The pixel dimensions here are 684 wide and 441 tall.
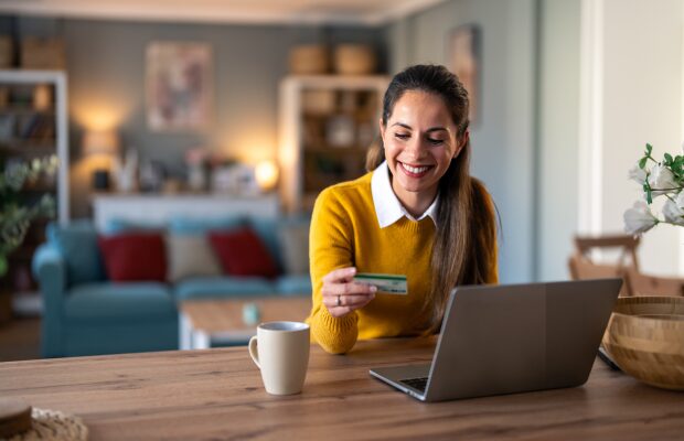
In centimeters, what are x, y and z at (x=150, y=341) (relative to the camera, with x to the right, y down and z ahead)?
(-122, 77, 561)

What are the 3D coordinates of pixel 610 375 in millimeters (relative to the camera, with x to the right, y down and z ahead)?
(479, 276, 1564)

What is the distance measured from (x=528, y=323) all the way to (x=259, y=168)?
281 inches

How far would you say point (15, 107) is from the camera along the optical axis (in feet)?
25.1

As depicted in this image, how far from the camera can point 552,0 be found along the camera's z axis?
18.7 ft

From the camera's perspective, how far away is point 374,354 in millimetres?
1718

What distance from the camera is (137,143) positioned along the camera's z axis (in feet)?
27.3

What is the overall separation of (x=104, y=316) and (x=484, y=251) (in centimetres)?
396

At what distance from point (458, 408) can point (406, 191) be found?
78 centimetres

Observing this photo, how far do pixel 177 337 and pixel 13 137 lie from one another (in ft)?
10.4

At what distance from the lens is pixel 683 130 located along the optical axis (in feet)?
17.0

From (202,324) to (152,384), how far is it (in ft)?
10.1

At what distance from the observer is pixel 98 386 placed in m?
1.44

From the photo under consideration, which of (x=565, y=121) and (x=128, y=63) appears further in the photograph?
(x=128, y=63)

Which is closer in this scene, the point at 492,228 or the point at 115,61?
the point at 492,228

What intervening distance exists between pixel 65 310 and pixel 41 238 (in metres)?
2.66

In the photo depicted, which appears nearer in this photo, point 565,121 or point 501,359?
point 501,359

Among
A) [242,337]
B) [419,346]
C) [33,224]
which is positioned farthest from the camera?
[33,224]

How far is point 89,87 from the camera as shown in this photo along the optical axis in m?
8.17

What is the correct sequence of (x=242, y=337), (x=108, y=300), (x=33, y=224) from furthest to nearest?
(x=33, y=224) → (x=108, y=300) → (x=242, y=337)

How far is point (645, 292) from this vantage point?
3.47m

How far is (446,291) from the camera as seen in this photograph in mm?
1963

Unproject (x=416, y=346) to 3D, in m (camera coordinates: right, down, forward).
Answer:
(0.15, 0.26, 1.80)
